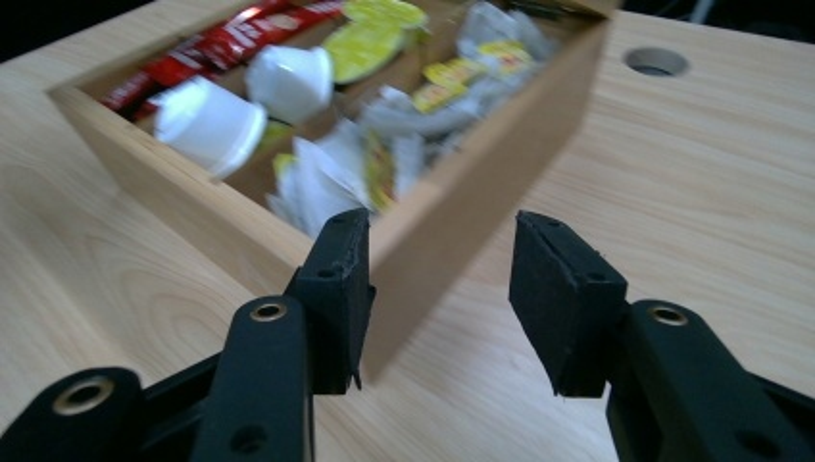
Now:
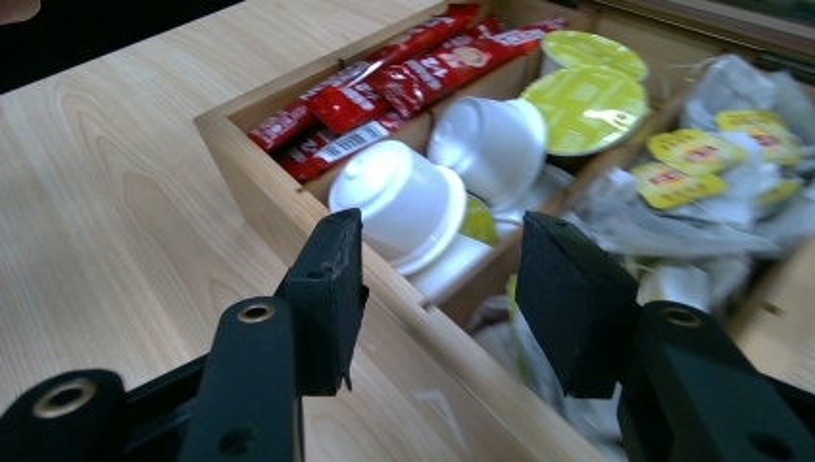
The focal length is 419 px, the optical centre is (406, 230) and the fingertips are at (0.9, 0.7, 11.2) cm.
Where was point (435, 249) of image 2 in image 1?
[238, 154]
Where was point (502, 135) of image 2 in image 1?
[294, 71]
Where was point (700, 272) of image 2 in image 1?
[420, 138]
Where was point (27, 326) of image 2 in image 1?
out of view
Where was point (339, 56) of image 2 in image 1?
[180, 34]
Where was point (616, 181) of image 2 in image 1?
[386, 96]
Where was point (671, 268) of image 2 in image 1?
[402, 138]
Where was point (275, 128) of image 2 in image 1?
[120, 91]
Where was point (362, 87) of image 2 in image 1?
[191, 52]
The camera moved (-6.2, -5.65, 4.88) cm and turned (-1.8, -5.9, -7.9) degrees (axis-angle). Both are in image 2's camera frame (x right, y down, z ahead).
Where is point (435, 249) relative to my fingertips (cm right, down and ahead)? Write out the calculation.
Same point in image 1: (238, 154)
Lens distortion: small
Without the rotation = (238, 154) rotated by (1.8, 5.9, 7.9) degrees = (298, 124)
Disparity in x = 298 − 435 = -137 px
Pixels from centre = 298 − 406 = -108 px
Depth = (focal length × move right − pixels from centre × move ahead) / disparity = (419 × (-6.2) − (-108) × 4.88) / (-137) = (-2597.8 − (-527.04)) / (-137) = -2070.76 / (-137) = 15.1 cm
Right of the camera = (x − centre x) × depth / focal length = (435 − 406) × 15.1 / 419 = 1.0 cm
Down from the camera = (y − centre y) × depth / focal length = (249 − 230) × 15.1 / 419 = 0.7 cm
From the fingertips = (right, down, depth) − fingertips = (1.0, 0.7, 15.1) − (0.9, 0.7, 11.2) = (0.1, 0.0, 3.9) cm
Would closing now pinch that exact spot? no
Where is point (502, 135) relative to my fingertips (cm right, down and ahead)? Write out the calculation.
Same point in image 1: (294, 71)
Lens distortion: small
Without the rotation = (294, 71) rotated by (1.8, 5.9, 7.9) degrees = (361, 48)
Disparity in x = 361 − 502 = -141 px
Pixels from centre = 361 − 406 = -45 px
Depth = (focal length × move right − pixels from centre × move ahead) / disparity = (419 × (-6.2) − (-45) × 4.88) / (-141) = (-2597.8 − (-219.6)) / (-141) = -2378.2 / (-141) = 16.9 cm
Right of the camera = (x − centre x) × depth / focal length = (502 − 406) × 16.9 / 419 = 3.9 cm
Down from the camera = (y − centre y) × depth / focal length = (135 − 230) × 16.9 / 419 = -3.8 cm
From the fingertips = (right, down, depth) − fingertips = (3.9, -3.8, 16.9) − (0.9, 0.7, 11.2) = (3.0, -4.5, 5.7) cm
Would closing now pinch that exact spot? no
